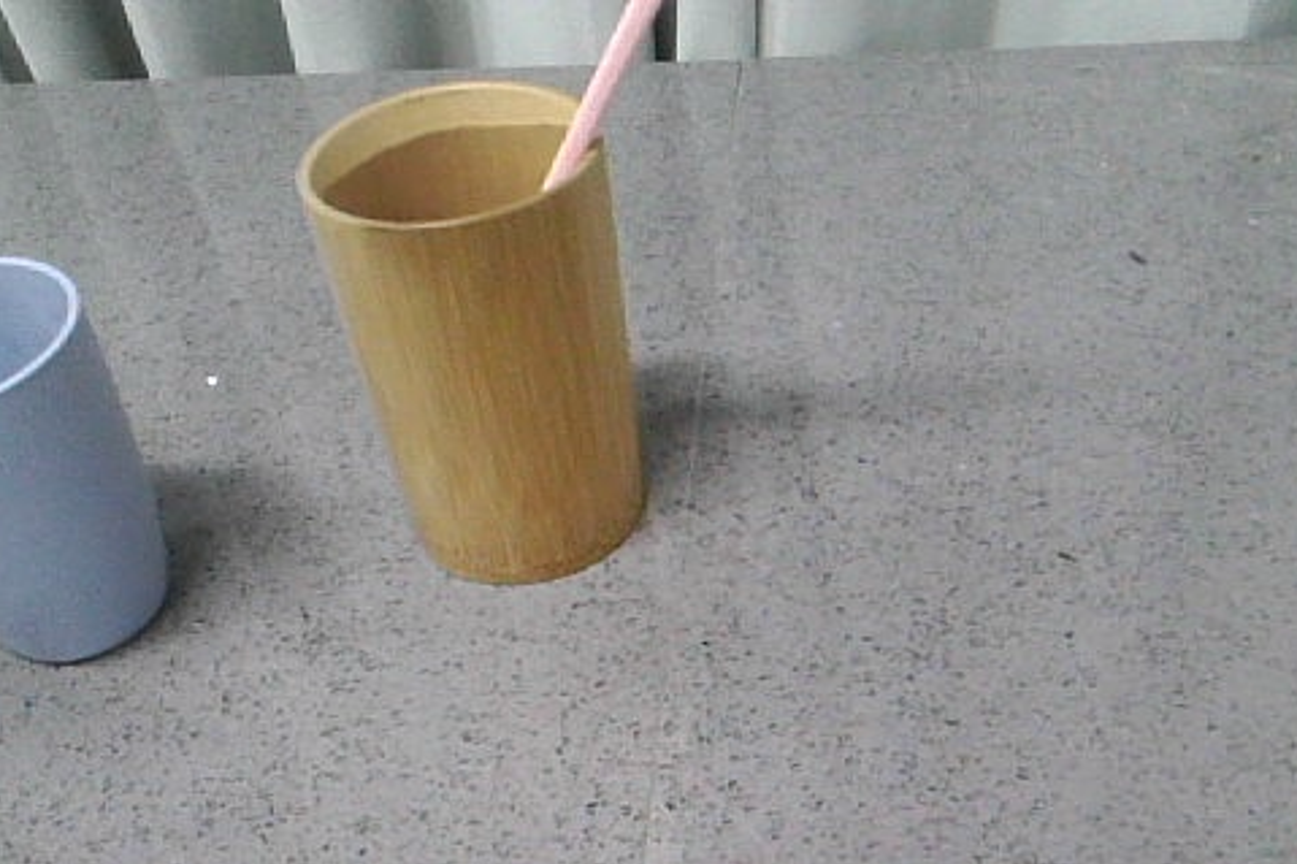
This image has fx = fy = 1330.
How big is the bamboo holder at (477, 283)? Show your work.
Actual size ≈ 14.7 cm
Edges: (425, 90), (584, 568)
Size in the image = √((584 - 425)² + (568 - 90)²) = 504 px
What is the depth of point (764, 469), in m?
0.46
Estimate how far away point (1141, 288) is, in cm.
51.6
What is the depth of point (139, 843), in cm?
37.0
